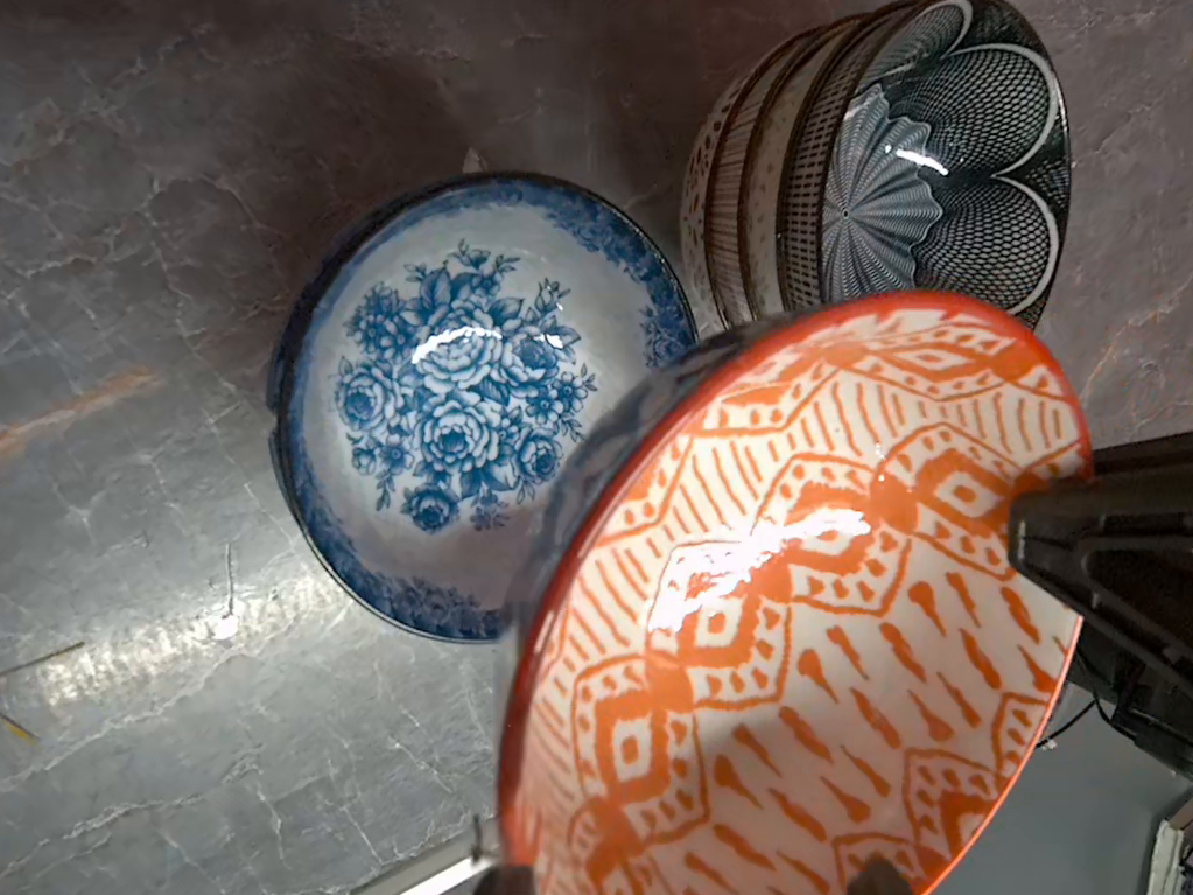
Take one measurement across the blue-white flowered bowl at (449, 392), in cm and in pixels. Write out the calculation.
Real size ≈ 11.1 cm
Edge pixels: (330, 574), (582, 188)
Size in pixels = √((582 - 330)² + (574 - 188)²) = 461 px
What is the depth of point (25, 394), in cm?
20.6
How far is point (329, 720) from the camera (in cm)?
27.2
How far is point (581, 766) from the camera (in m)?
0.136
